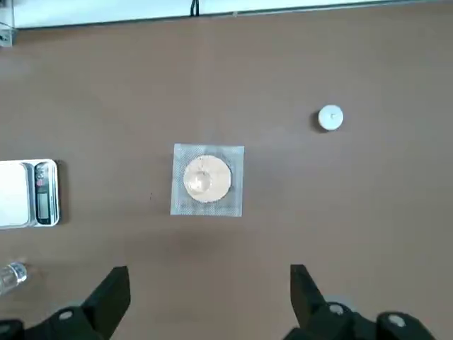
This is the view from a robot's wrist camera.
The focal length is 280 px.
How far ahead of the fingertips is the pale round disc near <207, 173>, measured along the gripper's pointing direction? 32.6 cm.
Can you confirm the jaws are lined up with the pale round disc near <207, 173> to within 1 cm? No.
